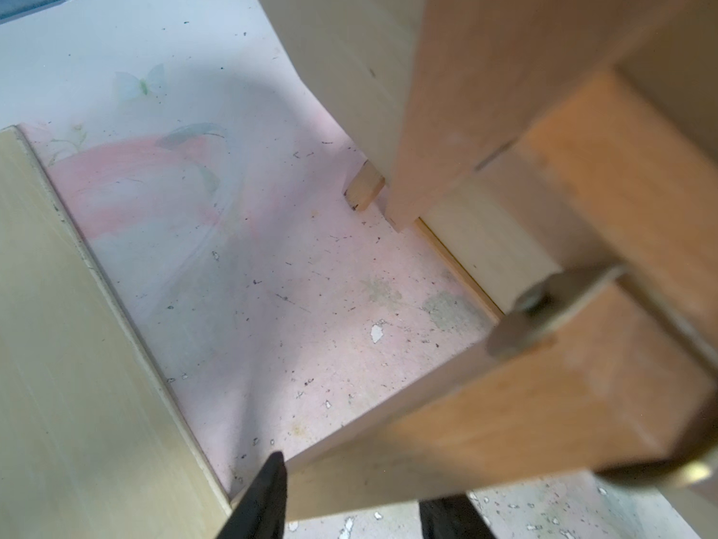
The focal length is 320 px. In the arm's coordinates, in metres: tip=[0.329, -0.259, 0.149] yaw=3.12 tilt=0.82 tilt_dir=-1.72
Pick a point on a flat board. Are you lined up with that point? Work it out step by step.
Flat board: pixel (1, 337)
Going straight down, the gripper lands at: (325, 420)
Error right in the picture ≈ -0.212 m
Error up in the picture ≈ 0.048 m
Picture right, in the arm's axes = (cos(yaw), sin(yaw)) = (cos(3.12), sin(3.12)) = (-1.000, 0.022)
Picture up, in the arm's axes = (-sin(yaw), cos(yaw)) = (-0.022, -1.000)
Move = error right × picture right + error up × picture up = -0.212 × (-1.000, 0.022) + 0.048 × (-0.022, -1.000) = (0.211, -0.053) m
New position = tip + move = (0.329, -0.259) + (0.211, -0.053) = (0.540, -0.312) m
Distance to move = √(0.211² + (-0.053)²) = 0.218 m
Lined up (within 0.02 m)? 0.218 ≥ 0.02, so no
